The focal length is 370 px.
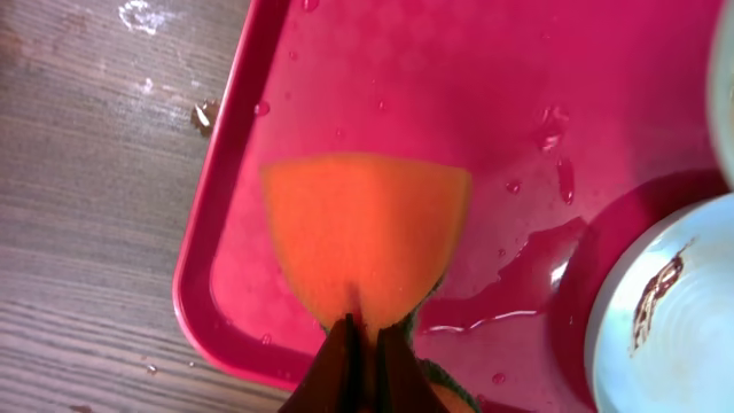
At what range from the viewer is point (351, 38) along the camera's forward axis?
189 millimetres

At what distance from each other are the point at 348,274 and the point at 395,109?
124 mm

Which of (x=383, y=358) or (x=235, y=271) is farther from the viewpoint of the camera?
(x=235, y=271)

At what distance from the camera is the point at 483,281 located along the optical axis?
0.701 ft

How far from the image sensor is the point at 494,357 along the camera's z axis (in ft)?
0.727

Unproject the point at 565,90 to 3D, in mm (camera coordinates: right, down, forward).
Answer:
(108, -64, 202)

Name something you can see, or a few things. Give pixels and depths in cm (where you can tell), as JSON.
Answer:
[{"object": "orange sponge", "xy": [367, 230]}, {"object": "tray", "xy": [379, 79], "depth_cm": 19.3}, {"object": "small puddle", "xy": [517, 275], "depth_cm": 21.5}]

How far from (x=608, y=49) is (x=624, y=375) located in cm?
19.4

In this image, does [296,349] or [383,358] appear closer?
[383,358]

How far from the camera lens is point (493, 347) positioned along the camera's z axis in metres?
0.221

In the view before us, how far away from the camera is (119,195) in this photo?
193 millimetres

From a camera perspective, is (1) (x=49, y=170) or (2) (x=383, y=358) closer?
(2) (x=383, y=358)

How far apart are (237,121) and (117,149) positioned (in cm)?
6.6

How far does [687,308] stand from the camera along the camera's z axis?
0.226 meters

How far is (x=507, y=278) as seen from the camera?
0.215 m

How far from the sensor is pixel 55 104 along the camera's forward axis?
184 millimetres

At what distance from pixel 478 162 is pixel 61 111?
0.711 ft

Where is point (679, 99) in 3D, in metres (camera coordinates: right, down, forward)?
(0.175, -0.061, 0.207)
